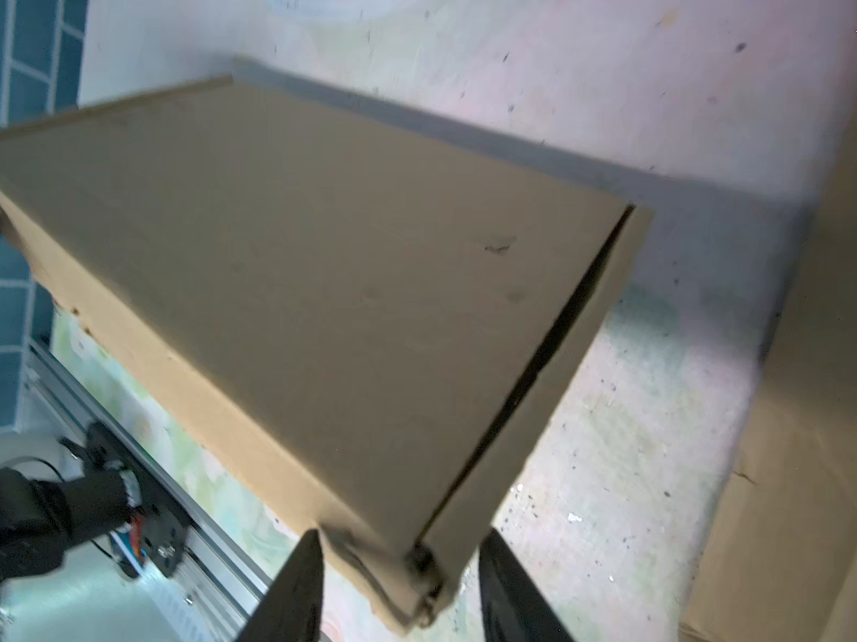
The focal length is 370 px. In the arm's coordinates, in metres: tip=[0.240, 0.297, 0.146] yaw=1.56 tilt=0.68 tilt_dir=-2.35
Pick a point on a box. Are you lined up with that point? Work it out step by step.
Box: pixel (317, 281)
Where the gripper would land if lowered vertically: (391, 548)
Error right in the picture ~ -0.031 m
Error up in the picture ~ 0.068 m
Picture right, in the arm's axes = (cos(yaw), sin(yaw)) = (cos(1.56), sin(1.56)) = (0.011, 1.000)
Picture up, in the arm's axes = (-sin(yaw), cos(yaw)) = (-1.000, 0.011)
Move = error right * picture right + error up * picture up = -0.031 * (0.011, 1.000) + 0.068 * (-1.000, 0.011) = (-0.068, -0.030) m
Goal = tip + move = (0.240, 0.297) + (-0.068, -0.030) = (0.172, 0.267) m
Distance to move = sqrt((-0.068)**2 + (-0.030)**2) = 0.074 m
Lined up (within 0.02 m)? 0.074 >= 0.02, so no
